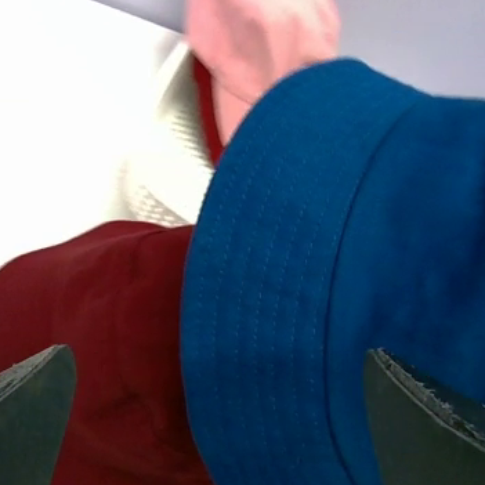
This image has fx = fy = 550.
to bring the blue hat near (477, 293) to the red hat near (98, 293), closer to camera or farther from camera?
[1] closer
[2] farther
[2]
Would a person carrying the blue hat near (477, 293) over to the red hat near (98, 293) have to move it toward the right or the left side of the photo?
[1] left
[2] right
[1]
